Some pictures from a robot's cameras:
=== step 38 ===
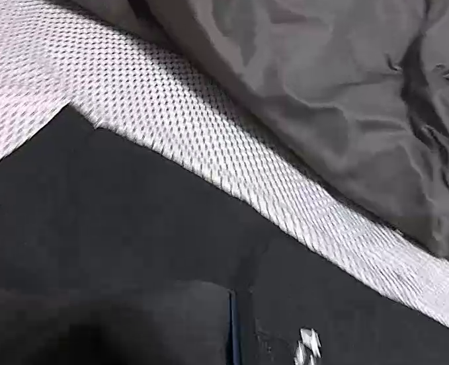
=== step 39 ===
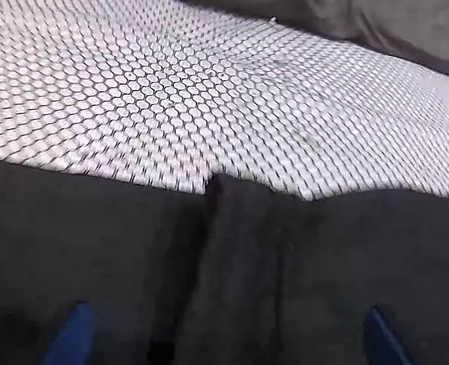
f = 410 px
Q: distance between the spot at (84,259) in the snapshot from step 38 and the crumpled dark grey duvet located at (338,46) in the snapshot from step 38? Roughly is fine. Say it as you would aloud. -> three hundred sixty-two millimetres
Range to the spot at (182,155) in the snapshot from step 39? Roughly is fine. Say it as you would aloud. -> two hundred sixty-six millimetres
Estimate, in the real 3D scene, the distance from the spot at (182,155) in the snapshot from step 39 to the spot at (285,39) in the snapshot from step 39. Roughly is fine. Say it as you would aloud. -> one hundred eighty-nine millimetres
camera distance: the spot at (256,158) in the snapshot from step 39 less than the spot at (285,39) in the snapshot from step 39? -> yes
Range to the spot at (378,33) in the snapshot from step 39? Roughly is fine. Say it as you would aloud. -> four hundred one millimetres
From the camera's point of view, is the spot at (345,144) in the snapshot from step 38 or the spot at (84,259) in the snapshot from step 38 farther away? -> the spot at (345,144) in the snapshot from step 38
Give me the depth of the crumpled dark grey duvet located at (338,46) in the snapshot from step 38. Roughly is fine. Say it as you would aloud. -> four hundred forty-eight millimetres
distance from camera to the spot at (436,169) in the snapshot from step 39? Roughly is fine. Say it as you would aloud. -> three hundred forty-eight millimetres
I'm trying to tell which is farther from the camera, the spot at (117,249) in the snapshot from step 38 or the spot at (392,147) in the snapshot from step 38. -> the spot at (392,147) in the snapshot from step 38
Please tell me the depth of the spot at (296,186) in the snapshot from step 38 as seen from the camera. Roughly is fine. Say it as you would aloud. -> four hundred fifty-two millimetres
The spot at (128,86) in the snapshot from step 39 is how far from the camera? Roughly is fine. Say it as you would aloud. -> two hundred eighty-four millimetres
